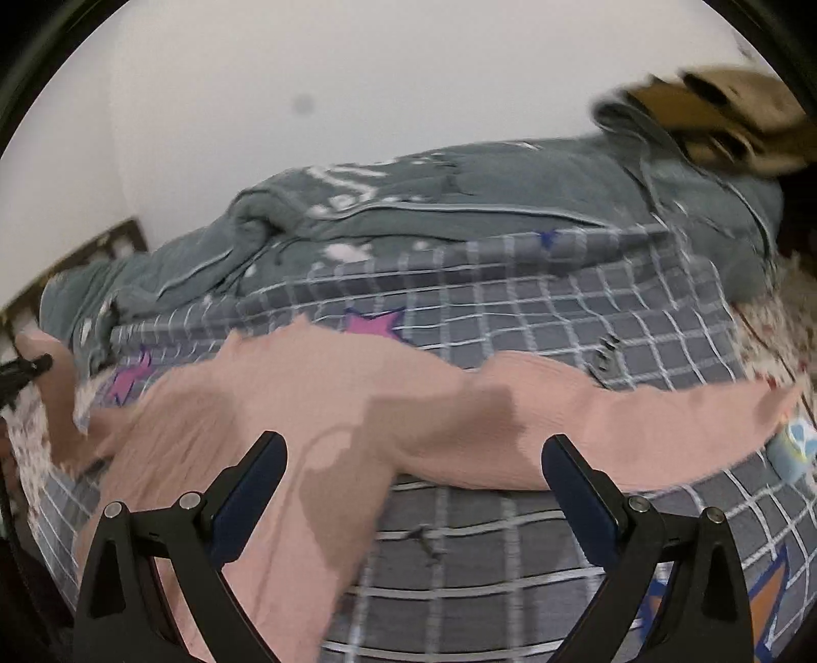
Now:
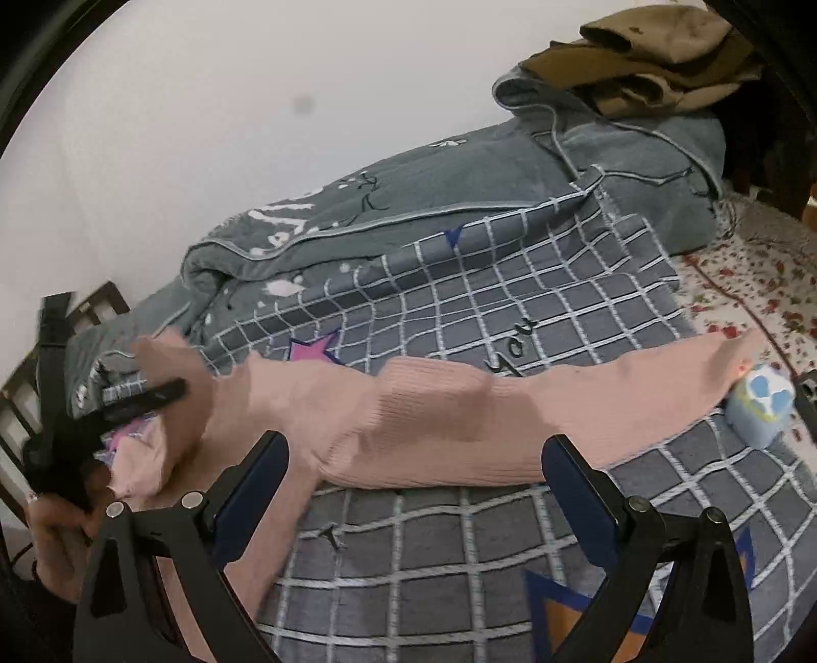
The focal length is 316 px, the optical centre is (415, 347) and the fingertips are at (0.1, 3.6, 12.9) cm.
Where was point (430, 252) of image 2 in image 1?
[523, 249]
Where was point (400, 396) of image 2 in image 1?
[512, 390]
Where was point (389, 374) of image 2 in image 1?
[501, 366]
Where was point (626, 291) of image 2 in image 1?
[692, 327]
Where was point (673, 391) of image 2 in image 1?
[733, 425]
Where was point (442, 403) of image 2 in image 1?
[551, 405]
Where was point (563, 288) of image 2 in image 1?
[640, 312]
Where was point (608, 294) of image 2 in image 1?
[679, 327]
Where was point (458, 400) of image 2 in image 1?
[566, 404]
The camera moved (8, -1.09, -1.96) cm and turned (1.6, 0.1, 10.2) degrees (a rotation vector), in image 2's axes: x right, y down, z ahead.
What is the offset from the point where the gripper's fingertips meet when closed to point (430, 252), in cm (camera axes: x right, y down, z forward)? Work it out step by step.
In image 1: (523, 249)
Lens distortion: too large to triangulate
Depth ≈ 35.4 cm
Right of the camera ≈ 1.8 cm
Down from the camera ≈ -11.1 cm
Offset = (right, down, depth) − fingertips = (1.8, -11.1, 35.4) − (0.1, 3.6, 12.9) = (1.7, -14.7, 22.5) cm
Would the fingertips close on that exact spot? no
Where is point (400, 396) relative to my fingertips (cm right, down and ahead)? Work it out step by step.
In image 1: (512, 390)
Lens distortion: small
Without the rotation = (512, 390) rotated by (-1.6, -0.1, -10.2) degrees = (519, 381)
Shift in x = 519 − 400 = 119 px
Pixels from centre = 519 − 415 = 104 px
Depth = (focal length × move right − pixels from centre × move ahead) / shift = (316 × 8 − 104 × (-1.96)) / 119 = (2528 − (-203.84)) / 119 = 2731.84 / 119 = 23.0 cm
Right of the camera = (x − centre x) × depth / focal length = (400 − 415) × 23.0 / 316 = -1.1 cm
Down from the camera = (y − centre y) × depth / focal length = (396 − 347) × 23.0 / 316 = 3.6 cm
Offset = (right, down, depth) − fingertips = (-1.1, 3.6, 23.0) − (0.1, 3.6, 12.9) = (-1.2, 0.0, 10.1) cm
Would the fingertips close on that exact spot? no
